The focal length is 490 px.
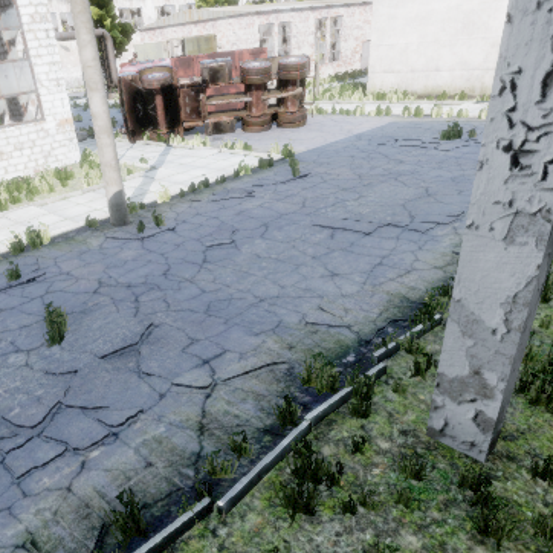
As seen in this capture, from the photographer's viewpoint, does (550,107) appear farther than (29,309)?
No

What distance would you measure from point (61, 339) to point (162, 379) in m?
2.10

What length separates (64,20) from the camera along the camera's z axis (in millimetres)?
75206

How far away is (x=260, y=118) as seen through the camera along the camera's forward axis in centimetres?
2319

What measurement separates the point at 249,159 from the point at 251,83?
5.53 metres

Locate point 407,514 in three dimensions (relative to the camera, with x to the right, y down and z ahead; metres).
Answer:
(1.17, 2.19, 4.50)

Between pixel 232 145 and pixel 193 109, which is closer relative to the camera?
pixel 232 145

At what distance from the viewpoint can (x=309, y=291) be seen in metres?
8.68

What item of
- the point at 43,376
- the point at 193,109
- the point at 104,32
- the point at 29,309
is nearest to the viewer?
the point at 43,376

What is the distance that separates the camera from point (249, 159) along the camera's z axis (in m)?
18.4

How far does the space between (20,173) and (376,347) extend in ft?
55.1

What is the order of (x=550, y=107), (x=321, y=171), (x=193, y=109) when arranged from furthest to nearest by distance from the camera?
(x=193, y=109) > (x=321, y=171) > (x=550, y=107)

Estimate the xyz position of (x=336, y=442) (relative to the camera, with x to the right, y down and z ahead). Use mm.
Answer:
(634, 1822, 5329)

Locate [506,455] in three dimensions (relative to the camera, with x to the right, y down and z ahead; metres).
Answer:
(2.28, 1.84, 5.20)

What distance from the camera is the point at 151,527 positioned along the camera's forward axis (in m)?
4.23

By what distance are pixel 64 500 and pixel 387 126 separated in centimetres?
2083

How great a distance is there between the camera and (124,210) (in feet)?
39.9

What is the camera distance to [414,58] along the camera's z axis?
28451 millimetres

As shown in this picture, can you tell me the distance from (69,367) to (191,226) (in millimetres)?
6047

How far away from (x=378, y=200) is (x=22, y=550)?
11223mm

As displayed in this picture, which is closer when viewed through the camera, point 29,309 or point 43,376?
point 43,376

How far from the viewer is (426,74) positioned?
28315 mm

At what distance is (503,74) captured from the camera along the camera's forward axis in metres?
3.99
